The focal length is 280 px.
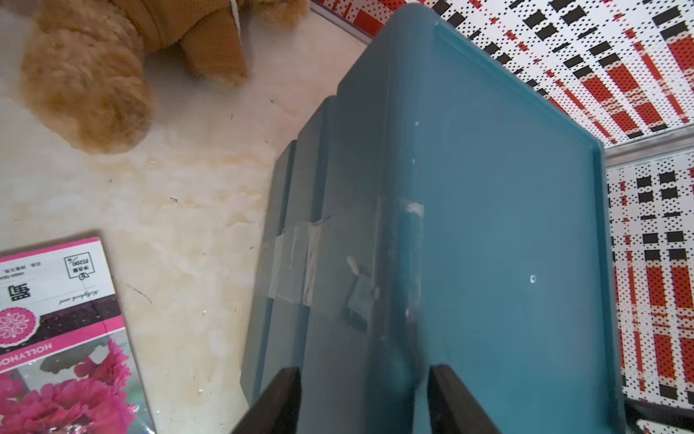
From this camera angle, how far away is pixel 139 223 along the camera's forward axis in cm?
24.6

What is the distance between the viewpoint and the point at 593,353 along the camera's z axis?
161 mm

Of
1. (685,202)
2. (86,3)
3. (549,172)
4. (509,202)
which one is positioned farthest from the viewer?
(685,202)

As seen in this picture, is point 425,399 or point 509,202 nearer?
point 425,399

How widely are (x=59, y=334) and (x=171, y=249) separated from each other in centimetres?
8.6

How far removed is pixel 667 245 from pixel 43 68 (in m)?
0.858

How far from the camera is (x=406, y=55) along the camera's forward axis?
0.380 ft

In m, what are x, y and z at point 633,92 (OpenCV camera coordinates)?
(0.478, -0.195, 0.450)

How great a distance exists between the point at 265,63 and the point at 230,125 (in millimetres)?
83

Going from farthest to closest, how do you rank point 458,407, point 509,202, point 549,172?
1. point 549,172
2. point 509,202
3. point 458,407

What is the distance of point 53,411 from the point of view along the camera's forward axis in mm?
207

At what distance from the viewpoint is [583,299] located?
0.164 metres

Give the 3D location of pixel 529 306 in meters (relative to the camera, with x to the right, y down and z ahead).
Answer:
(0.092, 0.042, 0.137)

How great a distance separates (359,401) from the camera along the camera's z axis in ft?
0.288

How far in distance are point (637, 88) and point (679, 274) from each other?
32.4 centimetres

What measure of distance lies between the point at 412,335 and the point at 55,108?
23.2 cm

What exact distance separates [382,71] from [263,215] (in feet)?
0.681

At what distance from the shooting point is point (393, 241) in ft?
0.311

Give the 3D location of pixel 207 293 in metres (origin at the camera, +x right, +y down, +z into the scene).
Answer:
(-0.126, 0.066, 0.263)

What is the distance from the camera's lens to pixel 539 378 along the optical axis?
13.4 centimetres

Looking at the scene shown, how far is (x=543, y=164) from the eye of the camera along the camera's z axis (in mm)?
159

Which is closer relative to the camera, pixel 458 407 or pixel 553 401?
pixel 458 407

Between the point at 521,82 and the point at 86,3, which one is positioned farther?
the point at 86,3
